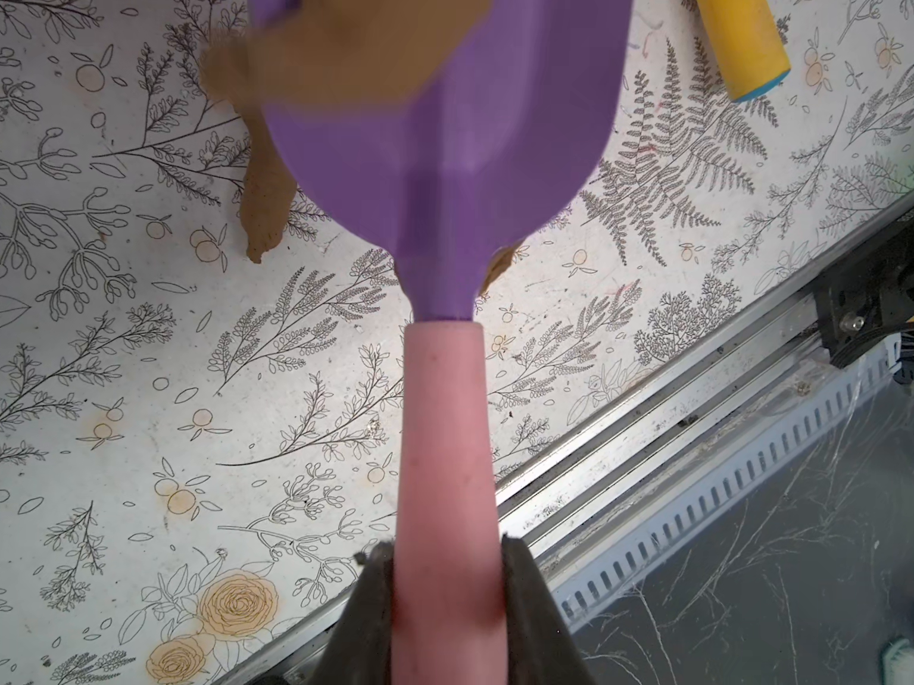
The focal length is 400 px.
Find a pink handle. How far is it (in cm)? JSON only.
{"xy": [451, 646], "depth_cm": 7.1}
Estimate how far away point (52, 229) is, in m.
0.16
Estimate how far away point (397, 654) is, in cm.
7.4
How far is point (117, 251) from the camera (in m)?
0.17
